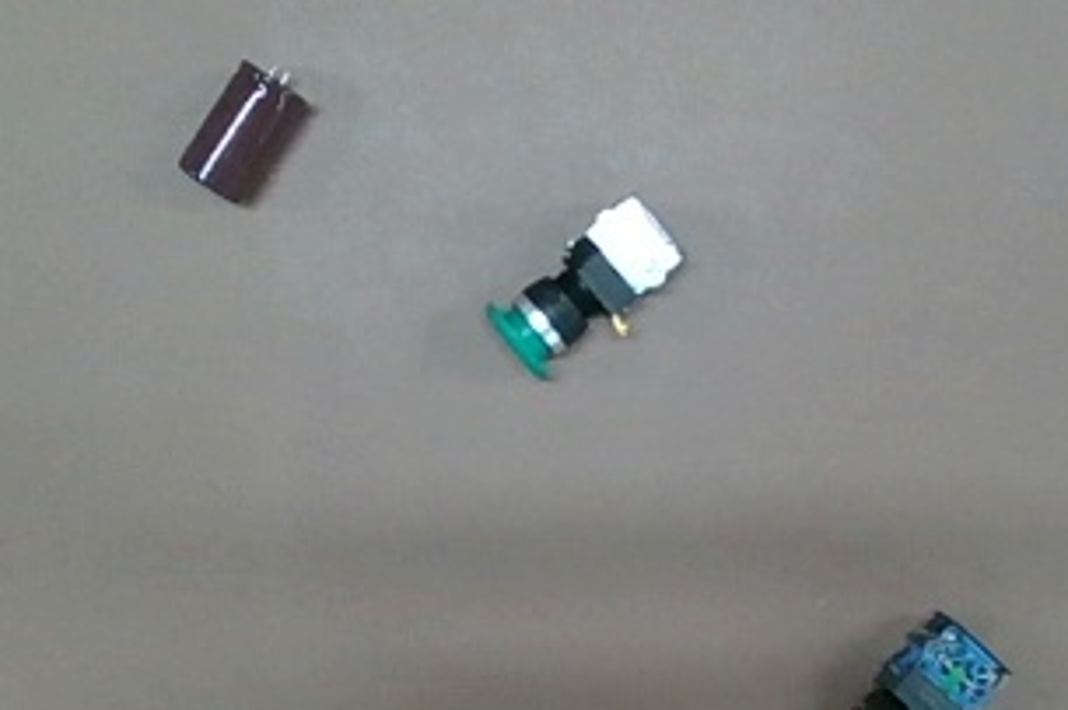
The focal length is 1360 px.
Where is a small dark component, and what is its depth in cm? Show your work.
Pixel: (253, 124)
Edge pixels: (211, 186), (286, 72)
Size in the image = sqrt((286 - 211)**2 + (186 - 72)**2) = 136 px
Actual size ~ 5.4 cm
Distance = focal length * actual size / size in the image = 1360 * 5.4 / 136 = 54.0 cm
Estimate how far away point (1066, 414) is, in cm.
56.8
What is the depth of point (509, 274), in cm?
56.6
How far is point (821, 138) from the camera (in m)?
0.56
